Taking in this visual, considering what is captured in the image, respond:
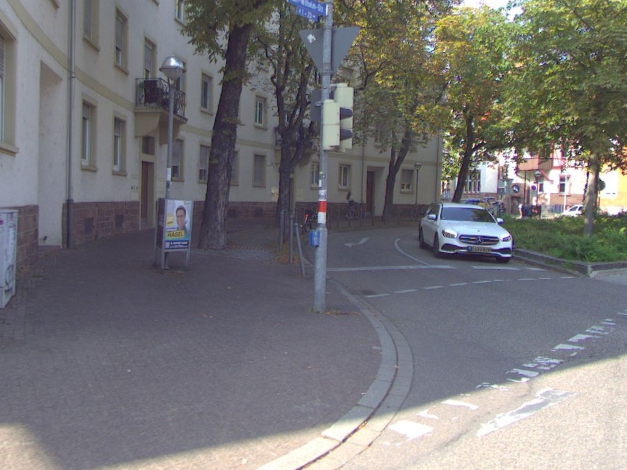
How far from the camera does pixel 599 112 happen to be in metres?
19.9

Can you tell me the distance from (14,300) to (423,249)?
13.7m

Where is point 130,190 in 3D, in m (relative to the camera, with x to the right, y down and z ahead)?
(-5.83, -1.38, 18.62)

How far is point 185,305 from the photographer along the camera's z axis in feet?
24.9

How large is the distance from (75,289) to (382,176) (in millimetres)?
36890

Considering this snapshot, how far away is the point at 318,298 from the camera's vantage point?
846cm

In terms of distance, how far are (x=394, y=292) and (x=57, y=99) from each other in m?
7.69

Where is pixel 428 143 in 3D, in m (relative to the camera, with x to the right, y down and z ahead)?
(6.81, -5.38, 38.38)

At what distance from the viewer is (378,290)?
10.9 m

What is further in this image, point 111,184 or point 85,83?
point 111,184

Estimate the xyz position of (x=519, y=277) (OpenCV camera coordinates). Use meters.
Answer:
(3.96, 0.80, 12.76)

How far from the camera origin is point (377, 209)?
43442mm

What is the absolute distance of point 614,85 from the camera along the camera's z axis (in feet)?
68.7

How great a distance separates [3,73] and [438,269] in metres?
9.50

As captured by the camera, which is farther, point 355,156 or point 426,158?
point 426,158

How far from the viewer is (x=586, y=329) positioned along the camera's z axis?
26.3 ft

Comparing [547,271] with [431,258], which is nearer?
[547,271]

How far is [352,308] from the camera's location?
8698 mm

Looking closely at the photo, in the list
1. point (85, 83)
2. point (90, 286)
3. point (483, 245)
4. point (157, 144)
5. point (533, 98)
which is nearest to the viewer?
point (90, 286)

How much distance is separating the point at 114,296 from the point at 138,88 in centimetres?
1317

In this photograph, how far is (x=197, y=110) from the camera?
25266mm

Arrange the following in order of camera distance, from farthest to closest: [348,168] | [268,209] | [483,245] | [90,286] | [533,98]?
1. [348,168]
2. [268,209]
3. [533,98]
4. [483,245]
5. [90,286]

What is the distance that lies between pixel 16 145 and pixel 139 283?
267 cm
